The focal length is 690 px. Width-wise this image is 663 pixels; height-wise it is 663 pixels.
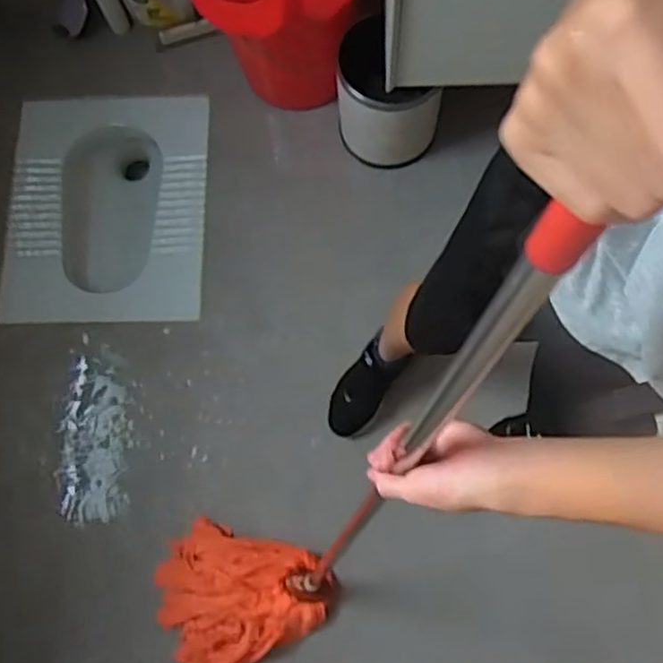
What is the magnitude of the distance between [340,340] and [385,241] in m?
0.25

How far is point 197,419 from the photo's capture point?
4.886ft

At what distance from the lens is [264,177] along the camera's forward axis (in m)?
1.70

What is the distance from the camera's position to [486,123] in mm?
1530

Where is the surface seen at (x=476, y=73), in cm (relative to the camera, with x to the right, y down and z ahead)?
(26.0, -46.5, 122.5)

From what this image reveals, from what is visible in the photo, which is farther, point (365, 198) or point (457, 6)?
point (365, 198)

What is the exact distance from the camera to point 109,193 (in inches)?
68.19

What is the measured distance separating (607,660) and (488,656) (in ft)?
0.73

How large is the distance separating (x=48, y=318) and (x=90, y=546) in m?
0.51

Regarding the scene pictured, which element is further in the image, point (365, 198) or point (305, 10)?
point (365, 198)

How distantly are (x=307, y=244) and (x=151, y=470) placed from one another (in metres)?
0.60

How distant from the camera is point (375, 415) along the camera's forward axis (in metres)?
1.41

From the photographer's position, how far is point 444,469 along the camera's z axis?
0.56m

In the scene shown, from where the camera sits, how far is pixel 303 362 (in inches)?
59.38

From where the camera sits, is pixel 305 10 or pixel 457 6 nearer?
pixel 457 6

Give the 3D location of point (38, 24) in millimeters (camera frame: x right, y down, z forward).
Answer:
(-712, -747, 1679)

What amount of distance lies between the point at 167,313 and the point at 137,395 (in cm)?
19.1

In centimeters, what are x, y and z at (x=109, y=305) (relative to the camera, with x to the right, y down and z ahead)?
(-49.4, -5.7, 154.6)

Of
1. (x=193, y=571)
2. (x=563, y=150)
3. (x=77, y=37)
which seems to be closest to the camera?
(x=563, y=150)

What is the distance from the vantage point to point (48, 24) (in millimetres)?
1684

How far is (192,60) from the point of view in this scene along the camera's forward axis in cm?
170.4

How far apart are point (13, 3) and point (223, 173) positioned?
24.21 inches

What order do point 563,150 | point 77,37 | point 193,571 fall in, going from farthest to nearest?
point 77,37, point 193,571, point 563,150
